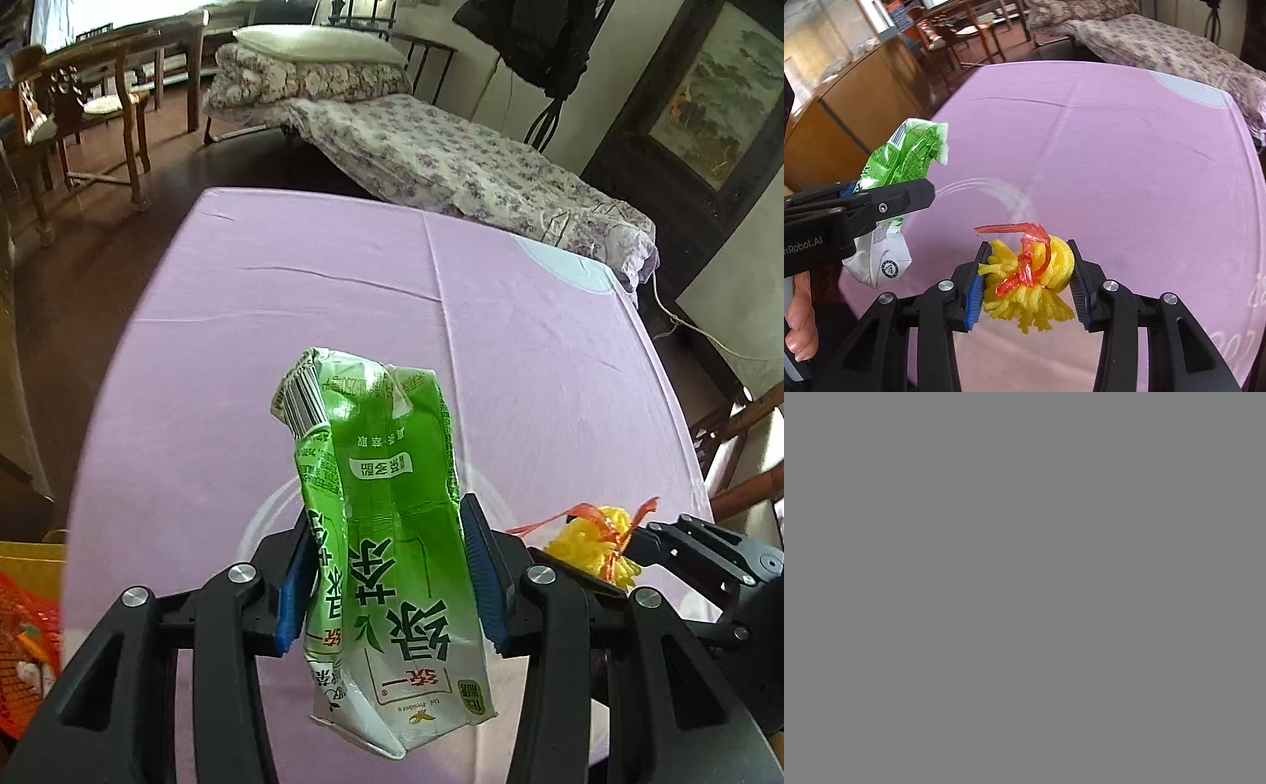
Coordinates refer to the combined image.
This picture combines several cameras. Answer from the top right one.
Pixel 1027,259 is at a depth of 9.1 cm.
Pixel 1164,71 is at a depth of 50.4 cm.
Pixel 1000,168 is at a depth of 20.3 cm.
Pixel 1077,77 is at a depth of 25.9 cm.
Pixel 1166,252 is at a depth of 12.2 cm.
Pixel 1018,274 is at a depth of 8.7 cm.
